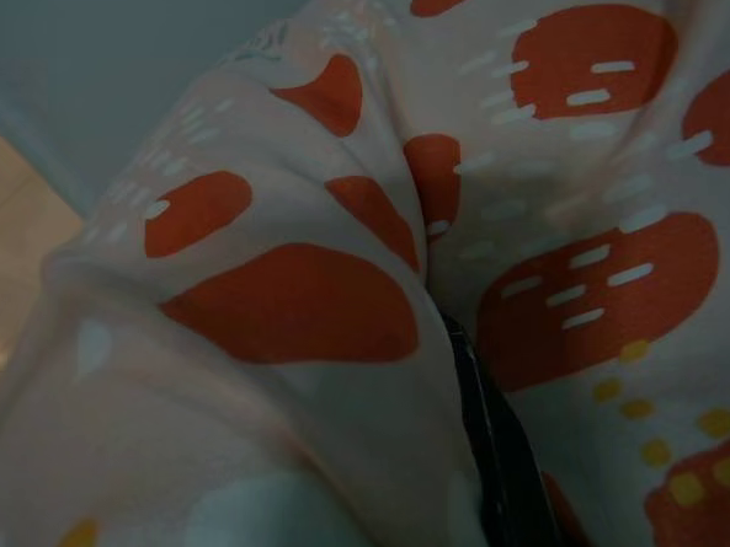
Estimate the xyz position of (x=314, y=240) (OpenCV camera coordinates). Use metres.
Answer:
(-0.007, -0.005, 0.071)

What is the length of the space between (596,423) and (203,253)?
0.064m

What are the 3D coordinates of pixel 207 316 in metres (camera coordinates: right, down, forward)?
(-0.020, 0.005, 0.063)

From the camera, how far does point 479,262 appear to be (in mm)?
101

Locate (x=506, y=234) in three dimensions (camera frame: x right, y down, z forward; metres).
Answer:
(0.027, -0.008, 0.098)

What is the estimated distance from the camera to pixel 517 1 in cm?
10.1

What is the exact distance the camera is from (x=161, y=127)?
0.373 ft

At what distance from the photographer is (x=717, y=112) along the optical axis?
8.2 cm

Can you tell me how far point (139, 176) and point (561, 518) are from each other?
9.6 cm

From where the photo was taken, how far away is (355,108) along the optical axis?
0.103 meters

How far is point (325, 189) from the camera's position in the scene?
0.279 feet

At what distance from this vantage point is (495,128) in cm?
10.1

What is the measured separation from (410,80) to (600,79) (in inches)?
1.50

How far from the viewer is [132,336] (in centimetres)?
6.3

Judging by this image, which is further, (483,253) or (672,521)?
(483,253)

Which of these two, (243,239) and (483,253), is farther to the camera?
(483,253)

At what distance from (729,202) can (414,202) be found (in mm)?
53

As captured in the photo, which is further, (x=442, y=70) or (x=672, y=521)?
(x=442, y=70)

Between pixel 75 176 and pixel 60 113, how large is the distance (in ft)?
0.130

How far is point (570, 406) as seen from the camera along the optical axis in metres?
0.082

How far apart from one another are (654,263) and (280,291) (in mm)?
60
